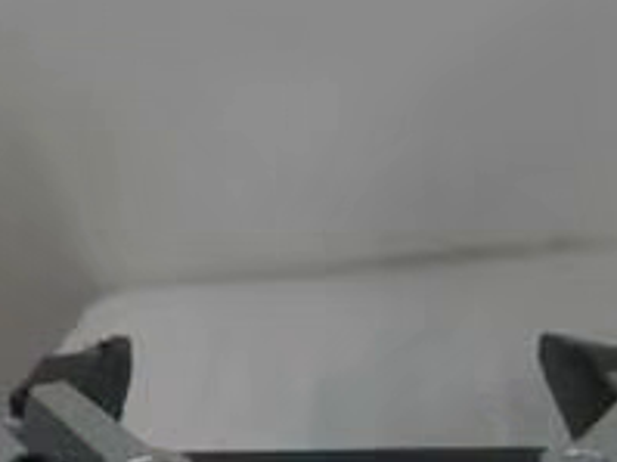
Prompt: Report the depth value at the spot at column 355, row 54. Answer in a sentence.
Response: Relative to the camera, the spot at column 355, row 54 sits at a depth of 69.0cm.

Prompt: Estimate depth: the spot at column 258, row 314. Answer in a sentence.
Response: Seen from the camera, the spot at column 258, row 314 lies at a depth of 67.0cm.

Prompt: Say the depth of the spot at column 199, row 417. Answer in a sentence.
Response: The spot at column 199, row 417 is at a depth of 54.8cm.

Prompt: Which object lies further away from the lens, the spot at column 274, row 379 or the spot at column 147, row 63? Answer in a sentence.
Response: Of the spot at column 274, row 379 and the spot at column 147, row 63, the more remote from the camera is the spot at column 147, row 63.

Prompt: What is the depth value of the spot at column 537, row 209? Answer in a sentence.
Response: Seen from the camera, the spot at column 537, row 209 lies at a depth of 71.1cm.

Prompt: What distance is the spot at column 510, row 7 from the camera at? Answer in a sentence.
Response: In this image, the depth of the spot at column 510, row 7 is roughly 67.0cm.

